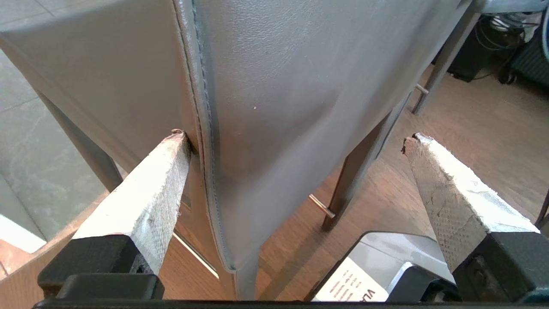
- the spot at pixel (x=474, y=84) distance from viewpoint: 1423 millimetres.
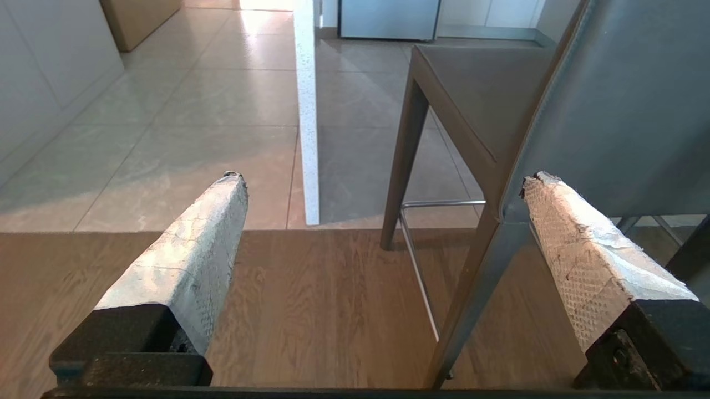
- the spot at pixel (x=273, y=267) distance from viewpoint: 950 millimetres.
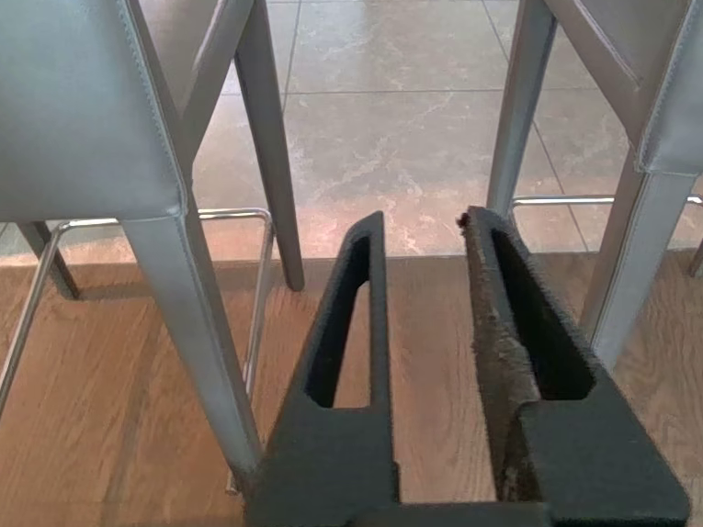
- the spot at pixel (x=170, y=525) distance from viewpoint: 754 millimetres.
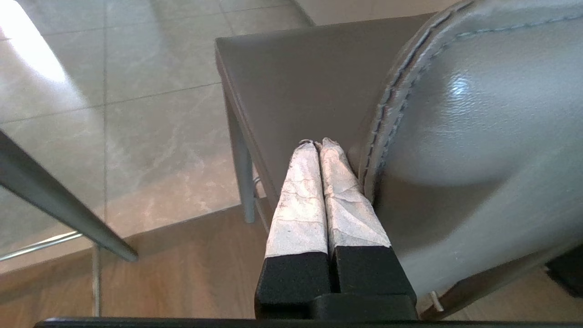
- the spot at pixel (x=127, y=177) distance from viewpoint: 937 millimetres.
